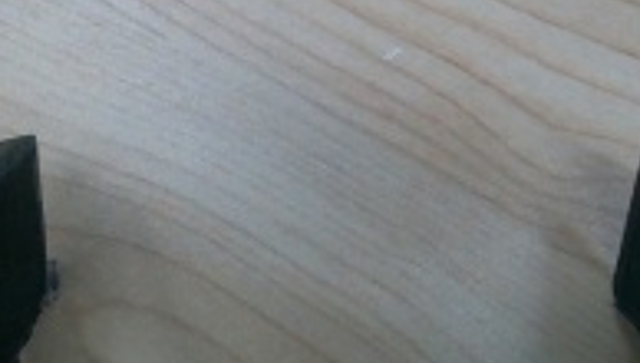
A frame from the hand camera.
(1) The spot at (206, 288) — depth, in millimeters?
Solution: 107 millimeters
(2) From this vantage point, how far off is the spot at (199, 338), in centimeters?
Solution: 10.4 centimeters
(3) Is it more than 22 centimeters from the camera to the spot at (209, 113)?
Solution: no
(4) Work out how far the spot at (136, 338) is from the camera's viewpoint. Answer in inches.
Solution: 4.1 inches
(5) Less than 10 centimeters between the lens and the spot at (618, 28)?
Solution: no
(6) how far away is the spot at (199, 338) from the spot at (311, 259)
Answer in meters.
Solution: 0.020 meters
